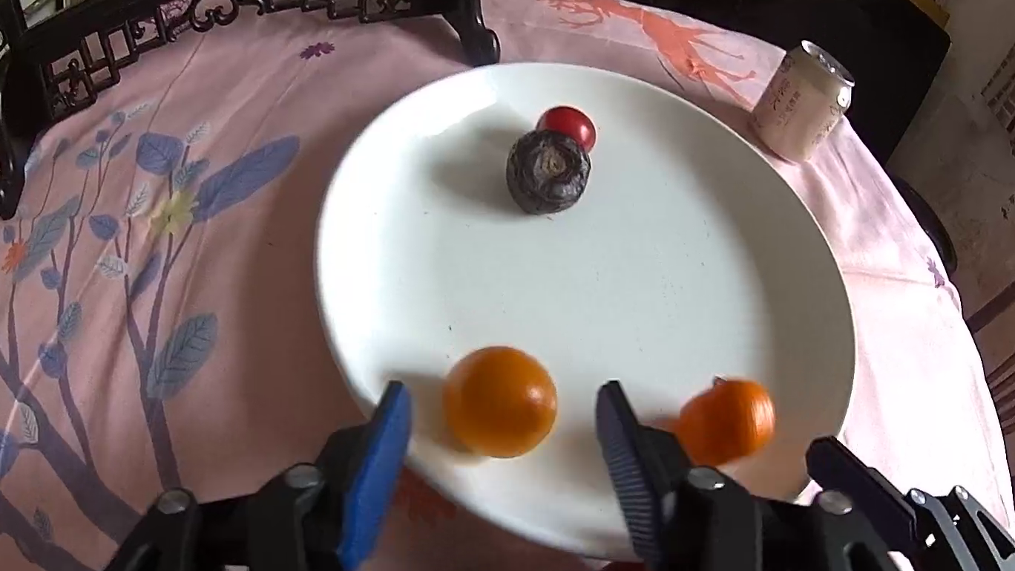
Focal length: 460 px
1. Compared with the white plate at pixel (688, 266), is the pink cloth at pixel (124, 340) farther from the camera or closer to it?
closer
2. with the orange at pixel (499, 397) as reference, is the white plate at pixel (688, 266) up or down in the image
up
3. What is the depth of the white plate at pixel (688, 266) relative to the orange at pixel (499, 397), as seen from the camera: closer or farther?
farther
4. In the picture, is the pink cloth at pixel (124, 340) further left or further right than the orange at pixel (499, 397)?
left
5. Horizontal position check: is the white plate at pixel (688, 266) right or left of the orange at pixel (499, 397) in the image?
right
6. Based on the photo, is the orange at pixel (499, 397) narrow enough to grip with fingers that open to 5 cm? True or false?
true
